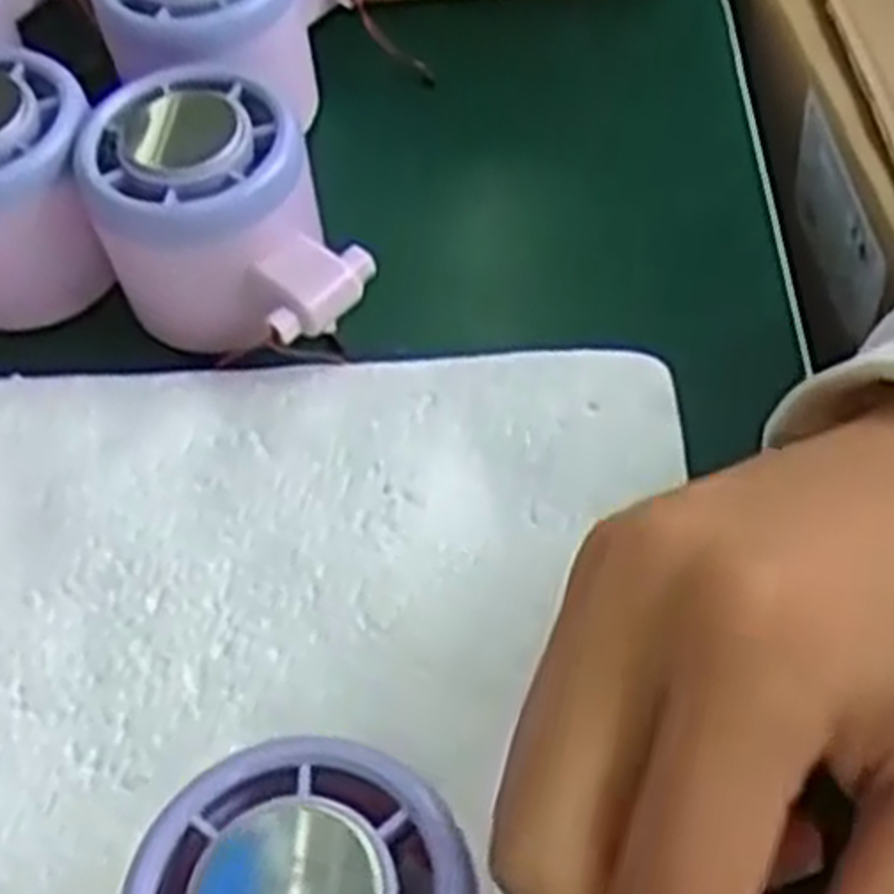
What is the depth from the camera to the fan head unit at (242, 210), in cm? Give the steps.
Edges: (136, 79), (288, 345)
True size across the view ≈ 7.8 cm
Apparent size = sqrt((288 - 136)^2 + (345 - 79)^2) = 306 px
Focal length ≈ 1370 px
Depth = focal length * true size / apparent size = 1370 * 7.8 / 306 = 34.9 cm
